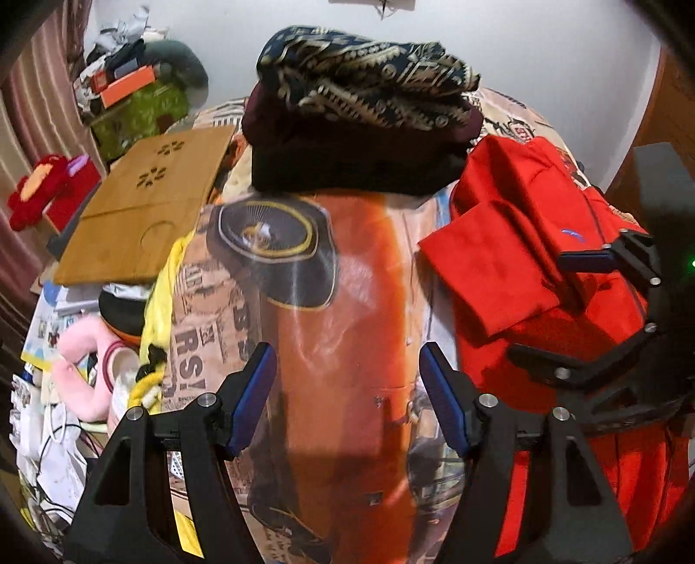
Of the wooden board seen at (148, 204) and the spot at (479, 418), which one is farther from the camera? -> wooden board seen at (148, 204)
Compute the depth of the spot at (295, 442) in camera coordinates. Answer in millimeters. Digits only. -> 157
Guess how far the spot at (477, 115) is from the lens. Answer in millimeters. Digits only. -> 262
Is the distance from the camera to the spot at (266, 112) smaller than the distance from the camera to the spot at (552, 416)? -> no
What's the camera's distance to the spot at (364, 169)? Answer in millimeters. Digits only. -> 261
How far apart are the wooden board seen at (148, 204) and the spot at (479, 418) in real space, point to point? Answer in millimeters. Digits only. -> 538
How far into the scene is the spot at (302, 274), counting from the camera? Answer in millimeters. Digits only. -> 205
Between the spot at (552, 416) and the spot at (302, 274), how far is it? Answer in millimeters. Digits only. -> 185
